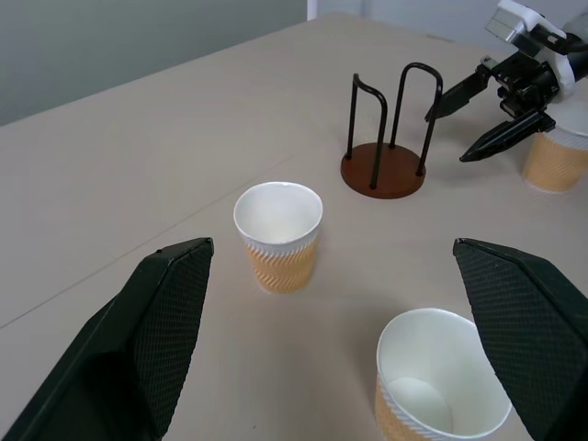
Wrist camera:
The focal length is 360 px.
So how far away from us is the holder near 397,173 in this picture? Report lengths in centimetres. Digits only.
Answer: 43.7
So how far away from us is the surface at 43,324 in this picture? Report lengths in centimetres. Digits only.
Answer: 32.2
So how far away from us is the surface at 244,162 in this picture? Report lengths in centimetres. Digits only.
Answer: 48.6
